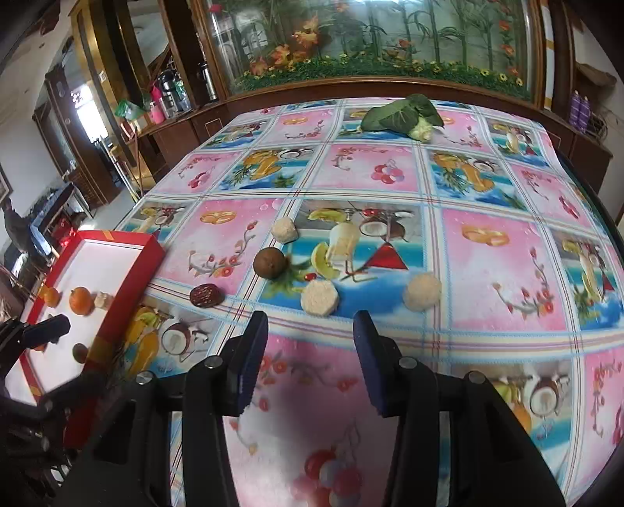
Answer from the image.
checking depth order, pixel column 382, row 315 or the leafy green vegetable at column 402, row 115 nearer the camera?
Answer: pixel column 382, row 315
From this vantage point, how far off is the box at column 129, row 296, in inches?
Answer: 7.5 inches
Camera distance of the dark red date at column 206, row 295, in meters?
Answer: 0.177 meters
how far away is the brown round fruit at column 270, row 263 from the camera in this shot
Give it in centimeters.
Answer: 18.2 centimeters
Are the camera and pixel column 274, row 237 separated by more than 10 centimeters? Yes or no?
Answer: yes
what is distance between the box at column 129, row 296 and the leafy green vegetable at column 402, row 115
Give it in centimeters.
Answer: 43.4 centimeters
